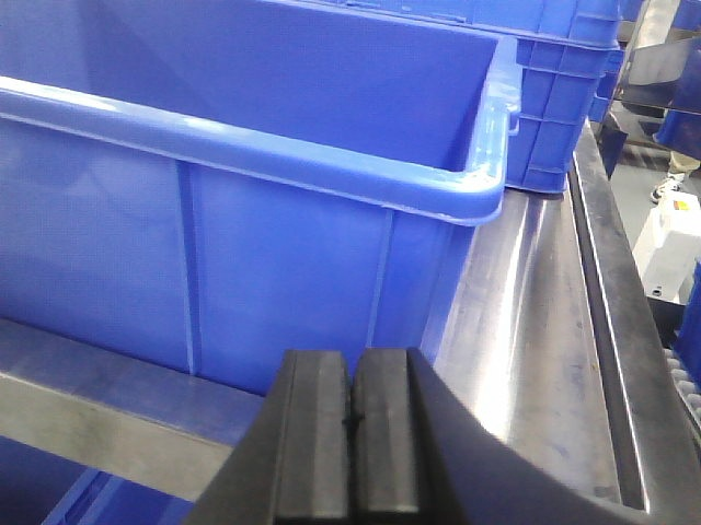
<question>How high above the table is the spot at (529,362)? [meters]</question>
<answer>0.000</answer>
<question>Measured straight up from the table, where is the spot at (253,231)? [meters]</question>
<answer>0.109</answer>
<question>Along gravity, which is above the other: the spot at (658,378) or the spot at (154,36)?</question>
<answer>spot at (154,36)</answer>
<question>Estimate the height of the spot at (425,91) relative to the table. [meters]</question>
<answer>0.108</answer>
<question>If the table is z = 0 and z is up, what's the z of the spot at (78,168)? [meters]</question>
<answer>0.117</answer>
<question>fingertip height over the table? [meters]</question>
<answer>0.157</answer>
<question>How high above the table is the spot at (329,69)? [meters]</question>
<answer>0.108</answer>
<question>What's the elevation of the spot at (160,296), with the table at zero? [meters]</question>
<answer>0.050</answer>
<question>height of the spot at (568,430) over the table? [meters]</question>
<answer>0.000</answer>
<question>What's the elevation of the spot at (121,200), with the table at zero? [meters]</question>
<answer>0.105</answer>
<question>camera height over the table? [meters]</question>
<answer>0.245</answer>
